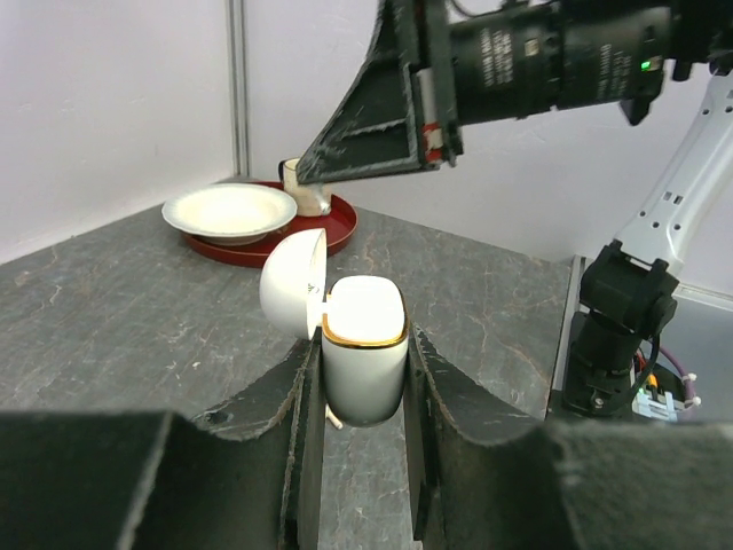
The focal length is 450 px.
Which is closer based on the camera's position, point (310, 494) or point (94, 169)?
point (310, 494)

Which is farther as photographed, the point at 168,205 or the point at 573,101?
the point at 168,205

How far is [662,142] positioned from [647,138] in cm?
2.2

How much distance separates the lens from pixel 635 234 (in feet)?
1.482

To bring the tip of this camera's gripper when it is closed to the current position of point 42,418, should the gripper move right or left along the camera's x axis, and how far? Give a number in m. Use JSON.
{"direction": "left", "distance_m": 0.024}

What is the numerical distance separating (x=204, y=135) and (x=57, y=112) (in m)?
0.293

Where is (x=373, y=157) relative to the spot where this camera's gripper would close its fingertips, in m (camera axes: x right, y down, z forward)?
(0.002, -0.089, 0.115)

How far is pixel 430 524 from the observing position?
0.259ft

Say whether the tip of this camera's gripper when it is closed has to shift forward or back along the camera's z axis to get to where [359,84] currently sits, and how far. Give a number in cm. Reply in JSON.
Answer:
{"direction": "forward", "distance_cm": 10.8}

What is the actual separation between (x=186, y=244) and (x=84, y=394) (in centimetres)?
31.5

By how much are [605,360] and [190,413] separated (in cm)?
44.3

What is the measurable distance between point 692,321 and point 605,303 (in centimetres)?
29.3

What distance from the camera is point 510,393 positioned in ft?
1.604

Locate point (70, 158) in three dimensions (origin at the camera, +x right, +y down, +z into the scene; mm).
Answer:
(-460, -180, 674)

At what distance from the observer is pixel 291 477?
71mm

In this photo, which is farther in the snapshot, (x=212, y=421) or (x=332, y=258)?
(x=332, y=258)

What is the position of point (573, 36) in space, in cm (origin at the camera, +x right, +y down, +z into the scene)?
(10.0, -12.0, 22.1)

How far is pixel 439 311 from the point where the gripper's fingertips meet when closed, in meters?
0.470

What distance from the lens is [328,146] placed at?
0.272m

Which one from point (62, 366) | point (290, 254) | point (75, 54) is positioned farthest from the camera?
point (75, 54)

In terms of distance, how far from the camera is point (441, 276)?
0.691 meters

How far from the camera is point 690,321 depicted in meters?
0.649

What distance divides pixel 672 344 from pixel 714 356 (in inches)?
1.96

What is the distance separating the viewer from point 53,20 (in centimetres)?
59.9

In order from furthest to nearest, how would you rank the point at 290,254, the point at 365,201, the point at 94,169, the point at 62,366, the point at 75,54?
the point at 365,201
the point at 94,169
the point at 75,54
the point at 62,366
the point at 290,254

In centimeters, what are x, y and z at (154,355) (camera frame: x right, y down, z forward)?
(-23.7, 8.5, 48.1)

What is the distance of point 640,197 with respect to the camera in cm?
71.6
